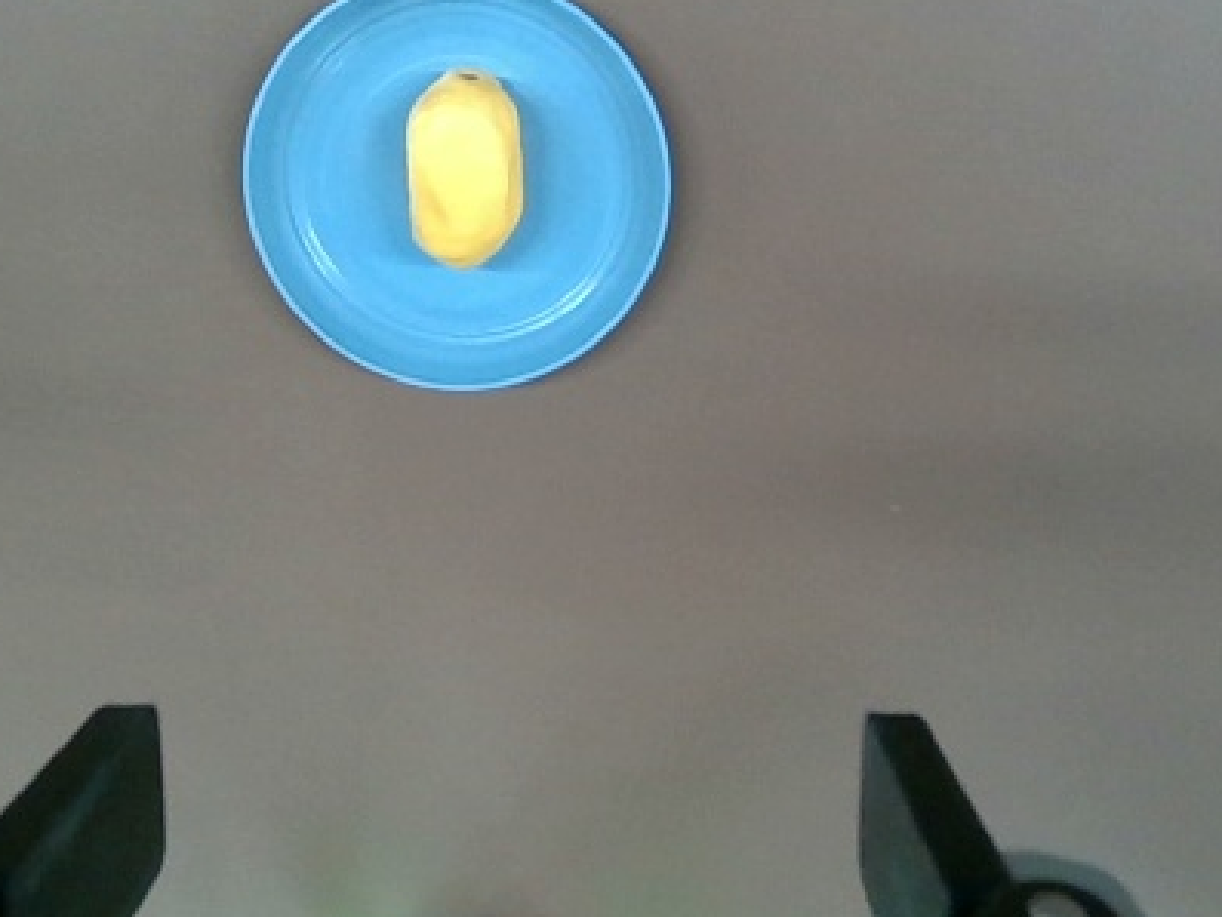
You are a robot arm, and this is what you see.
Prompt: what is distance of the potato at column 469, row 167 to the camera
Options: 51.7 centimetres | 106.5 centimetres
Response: 51.7 centimetres

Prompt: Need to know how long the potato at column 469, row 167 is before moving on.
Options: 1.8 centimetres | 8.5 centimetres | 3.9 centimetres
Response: 8.5 centimetres

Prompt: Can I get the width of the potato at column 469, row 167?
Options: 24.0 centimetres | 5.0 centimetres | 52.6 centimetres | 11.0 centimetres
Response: 5.0 centimetres

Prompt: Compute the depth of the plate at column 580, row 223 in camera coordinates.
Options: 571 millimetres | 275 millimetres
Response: 571 millimetres

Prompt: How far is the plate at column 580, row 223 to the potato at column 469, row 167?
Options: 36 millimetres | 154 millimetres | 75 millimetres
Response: 75 millimetres

